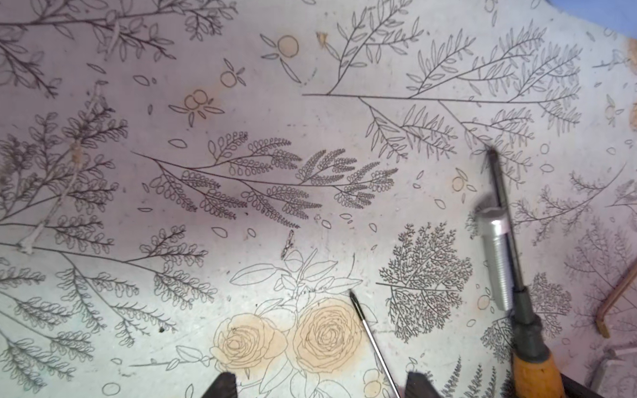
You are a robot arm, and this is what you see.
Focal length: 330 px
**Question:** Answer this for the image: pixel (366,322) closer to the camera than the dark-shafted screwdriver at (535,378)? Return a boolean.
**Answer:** true

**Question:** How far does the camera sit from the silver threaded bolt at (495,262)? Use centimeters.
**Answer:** Around 18.6 cm.

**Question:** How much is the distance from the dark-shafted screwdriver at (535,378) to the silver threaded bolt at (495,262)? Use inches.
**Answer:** Roughly 2.9 in.

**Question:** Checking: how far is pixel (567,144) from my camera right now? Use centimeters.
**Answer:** 19.3 cm from the camera.

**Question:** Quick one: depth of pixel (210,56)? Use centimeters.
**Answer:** Close to 12.6 cm.

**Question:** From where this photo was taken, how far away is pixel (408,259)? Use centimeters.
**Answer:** Somewhere near 17.0 cm.

